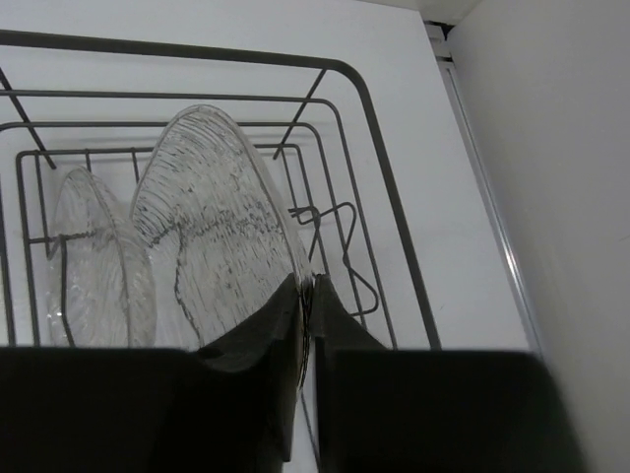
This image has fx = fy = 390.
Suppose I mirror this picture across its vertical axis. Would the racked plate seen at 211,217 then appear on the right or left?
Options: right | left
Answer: right
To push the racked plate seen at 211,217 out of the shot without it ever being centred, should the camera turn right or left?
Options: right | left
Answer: right
